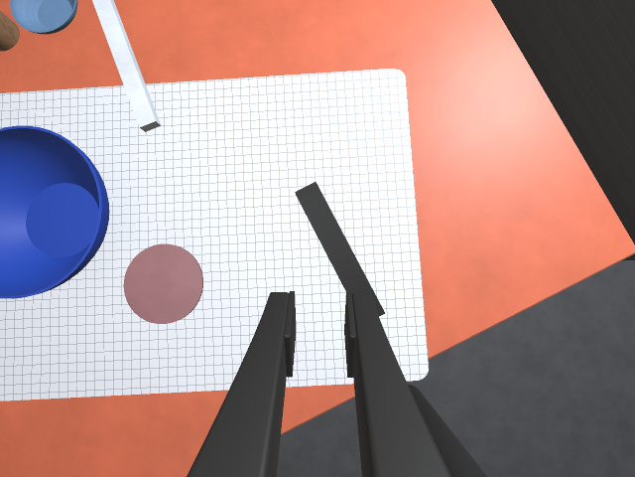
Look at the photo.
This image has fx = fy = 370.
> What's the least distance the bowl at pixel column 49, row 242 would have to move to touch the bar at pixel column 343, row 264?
202 millimeters
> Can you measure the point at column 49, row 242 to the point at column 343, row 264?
357 millimeters
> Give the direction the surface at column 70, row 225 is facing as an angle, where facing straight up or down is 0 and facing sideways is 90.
0°
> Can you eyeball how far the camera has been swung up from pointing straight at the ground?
5°
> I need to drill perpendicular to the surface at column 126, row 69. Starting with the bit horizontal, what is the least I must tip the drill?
90°
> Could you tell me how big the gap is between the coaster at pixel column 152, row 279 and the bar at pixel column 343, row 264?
143 millimeters
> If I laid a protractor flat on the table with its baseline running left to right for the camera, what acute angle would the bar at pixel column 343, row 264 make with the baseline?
63°
